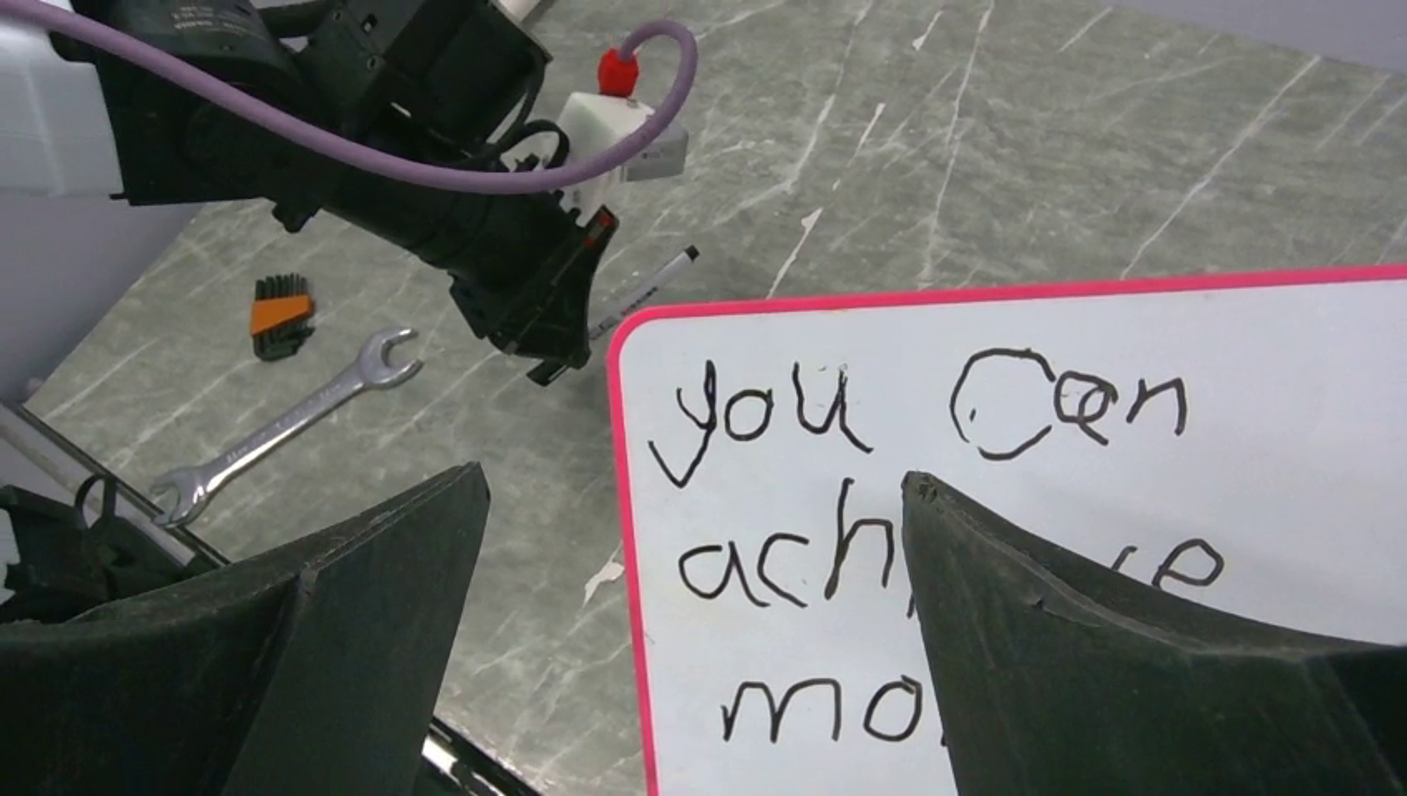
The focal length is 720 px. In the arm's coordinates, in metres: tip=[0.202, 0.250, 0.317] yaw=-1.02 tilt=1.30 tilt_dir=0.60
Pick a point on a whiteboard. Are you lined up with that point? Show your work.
Whiteboard: at (1165, 415)
Spot straight below the gripper: (786, 617)
Offset right in the image ≈ 0.166 m
Offset up in the image ≈ 0.069 m
Image right, in the arm's axes = (cos(yaw), sin(yaw)) = (cos(-1.02), sin(-1.02)) = (0.523, -0.852)
Image up, in the arm's axes = (-sin(yaw), cos(yaw)) = (0.852, 0.523)
Move = offset right * image right + offset up * image up = 0.166 * (0.523, -0.852) + 0.069 * (0.852, 0.523) = (0.146, -0.105) m
Goal = tip + move = (0.202, 0.250) + (0.146, -0.105) = (0.348, 0.145) m
Length of the move = sqrt(0.146^2 + (-0.105)^2) = 0.180 m
Lined up (within 0.02 m)? 0.180 >= 0.02, so no
